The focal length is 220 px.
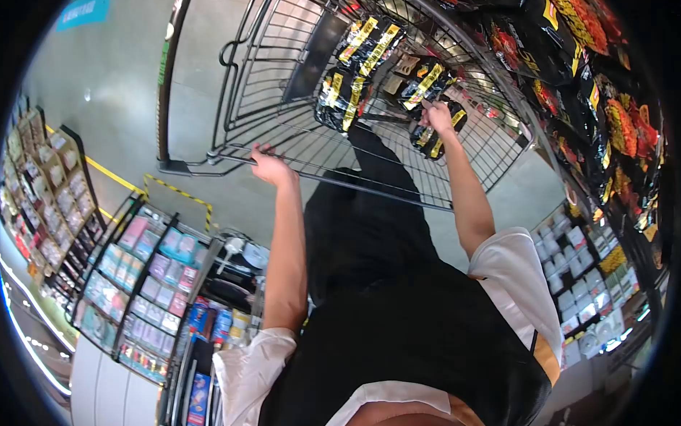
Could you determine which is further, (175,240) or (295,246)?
(175,240)

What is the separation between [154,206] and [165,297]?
3.194 feet

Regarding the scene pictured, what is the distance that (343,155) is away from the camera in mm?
1530

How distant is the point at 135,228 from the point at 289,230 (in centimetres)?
212.3

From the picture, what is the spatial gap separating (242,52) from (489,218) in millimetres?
523

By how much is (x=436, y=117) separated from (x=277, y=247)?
456 mm

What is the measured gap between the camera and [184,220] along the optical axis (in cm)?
180.7

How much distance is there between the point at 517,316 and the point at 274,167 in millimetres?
458

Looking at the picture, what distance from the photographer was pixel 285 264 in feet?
1.210

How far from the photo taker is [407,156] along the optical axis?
126.6 centimetres

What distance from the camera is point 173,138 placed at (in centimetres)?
147.5

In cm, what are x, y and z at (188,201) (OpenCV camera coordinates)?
(-133.2, -10.5, 163.2)

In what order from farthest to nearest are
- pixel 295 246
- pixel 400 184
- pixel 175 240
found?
pixel 175 240
pixel 400 184
pixel 295 246

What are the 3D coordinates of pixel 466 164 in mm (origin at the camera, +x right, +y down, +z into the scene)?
(264, -102, 407)

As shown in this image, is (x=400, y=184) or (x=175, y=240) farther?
(x=175, y=240)

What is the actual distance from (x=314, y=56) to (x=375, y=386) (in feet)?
2.167

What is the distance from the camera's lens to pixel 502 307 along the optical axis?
0.174m

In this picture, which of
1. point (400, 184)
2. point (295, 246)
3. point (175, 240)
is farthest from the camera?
point (175, 240)

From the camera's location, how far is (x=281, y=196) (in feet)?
1.358

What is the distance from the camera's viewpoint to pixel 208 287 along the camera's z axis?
1.989 meters

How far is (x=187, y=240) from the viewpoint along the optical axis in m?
1.729

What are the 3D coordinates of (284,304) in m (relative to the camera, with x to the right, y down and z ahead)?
(-0.091, 0.148, 0.331)
